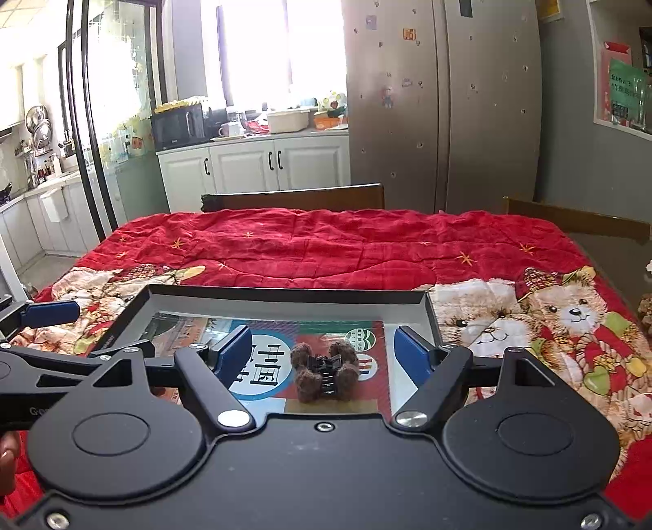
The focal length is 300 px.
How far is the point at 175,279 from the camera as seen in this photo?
15.98 inches

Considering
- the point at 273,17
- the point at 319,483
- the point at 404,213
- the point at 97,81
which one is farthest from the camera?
the point at 273,17

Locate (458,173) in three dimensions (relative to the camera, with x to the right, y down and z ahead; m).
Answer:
(0.597, -0.370, 1.224)

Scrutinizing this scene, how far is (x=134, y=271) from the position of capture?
426 millimetres

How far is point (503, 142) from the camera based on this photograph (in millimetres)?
1111

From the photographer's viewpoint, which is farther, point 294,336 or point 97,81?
point 97,81

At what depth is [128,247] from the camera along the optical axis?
0.51 metres

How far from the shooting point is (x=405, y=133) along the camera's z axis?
3.923 ft

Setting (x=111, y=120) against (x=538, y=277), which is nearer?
(x=538, y=277)

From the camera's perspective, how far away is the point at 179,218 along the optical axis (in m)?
0.59

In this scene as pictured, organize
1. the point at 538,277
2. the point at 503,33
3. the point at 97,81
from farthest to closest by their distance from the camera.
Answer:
the point at 97,81
the point at 503,33
the point at 538,277

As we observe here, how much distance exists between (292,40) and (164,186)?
143.5 cm

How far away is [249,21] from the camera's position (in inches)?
66.68

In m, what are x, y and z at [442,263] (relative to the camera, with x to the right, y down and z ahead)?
(0.159, 0.009, 0.387)

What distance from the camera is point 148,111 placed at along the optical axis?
5.911ft

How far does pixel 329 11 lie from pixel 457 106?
1260 mm

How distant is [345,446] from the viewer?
0.05 metres

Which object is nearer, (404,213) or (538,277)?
(538,277)

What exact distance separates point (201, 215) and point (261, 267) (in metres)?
0.25

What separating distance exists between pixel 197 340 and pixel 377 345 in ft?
0.59

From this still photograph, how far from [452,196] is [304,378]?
4.184 feet

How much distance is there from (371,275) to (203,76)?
221.9 cm

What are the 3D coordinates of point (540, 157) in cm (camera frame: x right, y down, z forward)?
(106.1, -48.2, 114.9)
